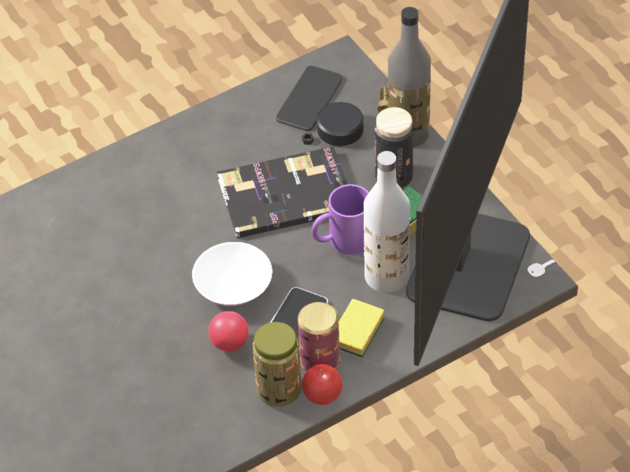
(1) Is the separation between the book seen at (280, 191) and the camera under 4.4 m?
Solution: Yes.
(2) how far away is the bolt seen at (383, 99) from the camera in this shot
Solution: 3.64 m.
(3) How far is the ball seen at (228, 331) from the jar seen at (396, 141)?
Solution: 0.46 m.
(4) Looking at this photo, is the jar seen at (396, 141) or the spot at pixel (498, 341) farther from where the picture was taken?
Solution: The spot at pixel (498, 341).
(5) How far is the book seen at (280, 191) located from the bolt seen at (383, 99)?
Solution: 0.29 m.
(6) What's the depth to the ball seen at (228, 331)?
Solution: 3.26 m.
(7) Out of the spot at pixel (262, 386) and the spot at pixel (438, 56), which is closer in?
Solution: The spot at pixel (262, 386).
